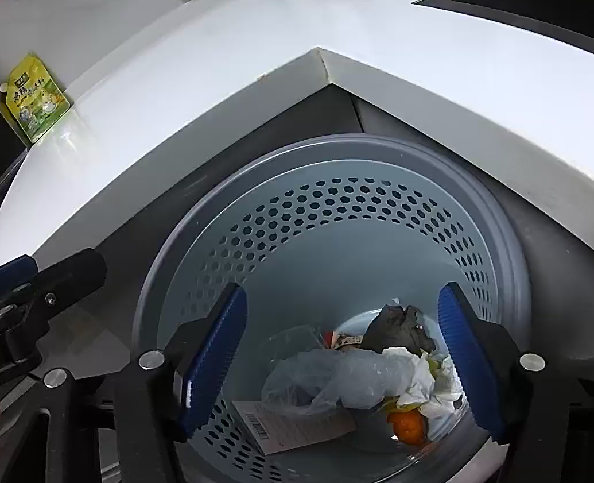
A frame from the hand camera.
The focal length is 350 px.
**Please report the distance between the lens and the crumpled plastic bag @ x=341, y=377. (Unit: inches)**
~11.4 in.

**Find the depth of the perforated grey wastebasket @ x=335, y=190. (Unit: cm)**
~30.1 cm.

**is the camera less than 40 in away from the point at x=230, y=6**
Yes.

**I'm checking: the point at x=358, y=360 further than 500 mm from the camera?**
No.

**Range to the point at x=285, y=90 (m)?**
~0.260 m.

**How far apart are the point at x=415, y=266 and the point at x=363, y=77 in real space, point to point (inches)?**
~7.6 in.

